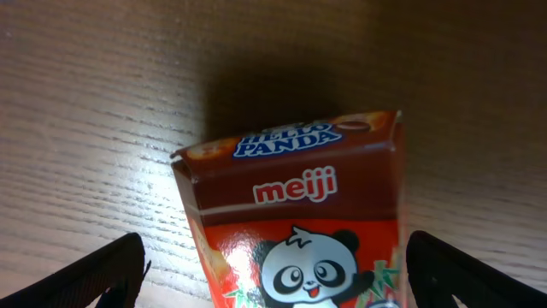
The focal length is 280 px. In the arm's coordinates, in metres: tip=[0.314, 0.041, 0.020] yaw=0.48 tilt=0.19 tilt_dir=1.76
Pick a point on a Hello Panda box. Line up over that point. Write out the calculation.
Hello Panda box: at (289, 187)
Spot straight below the gripper: (270, 254)
Gap right in the image ≈ 0.005 m
Gap up in the image ≈ 0.027 m
Image right, in the arm's axes = (cos(yaw), sin(yaw)) = (cos(0.48), sin(0.48)) = (0.887, 0.462)
Image up, in the arm's axes = (-sin(yaw), cos(yaw)) = (-0.462, 0.887)
Move = gap right × image right + gap up × image up = 0.005 × (0.887, 0.462) + 0.027 × (-0.462, 0.887) = (-0.008, 0.026) m
Target = tip + move = (0.314, 0.041) + (-0.008, 0.026) = (0.306, 0.067) m
Distance to move = √((-0.008)² + 0.026²) = 0.027 m
Lined up before the move (within 0.02 m)? 0.027 ≥ 0.02, so no
